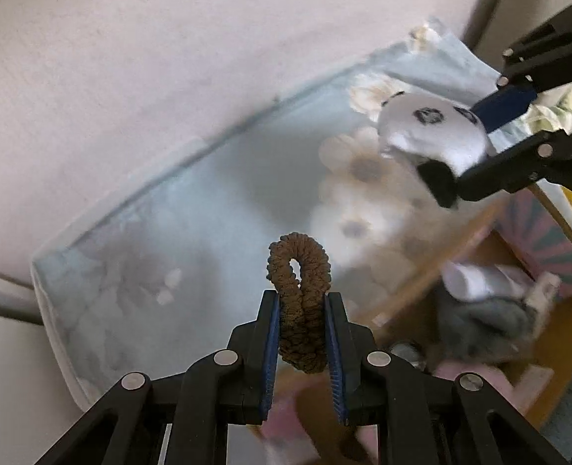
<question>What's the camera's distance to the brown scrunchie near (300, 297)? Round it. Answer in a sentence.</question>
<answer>The estimated depth of the brown scrunchie near (300, 297) from the camera is 5 inches.</answer>
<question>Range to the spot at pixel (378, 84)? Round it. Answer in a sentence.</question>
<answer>Looking through the camera, the spot at pixel (378, 84) is about 16 inches away.</answer>
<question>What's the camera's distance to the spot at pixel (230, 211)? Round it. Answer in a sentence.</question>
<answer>The distance between the camera and the spot at pixel (230, 211) comes out to 13 inches.</answer>
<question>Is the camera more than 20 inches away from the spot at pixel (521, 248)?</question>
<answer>No</answer>
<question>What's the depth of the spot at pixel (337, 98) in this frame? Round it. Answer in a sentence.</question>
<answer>Judging by eye, the spot at pixel (337, 98) is 16 inches from the camera.</answer>
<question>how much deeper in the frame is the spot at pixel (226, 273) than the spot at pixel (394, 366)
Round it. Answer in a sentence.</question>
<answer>The spot at pixel (226, 273) is more remote from the camera than the spot at pixel (394, 366) by 9 inches.</answer>
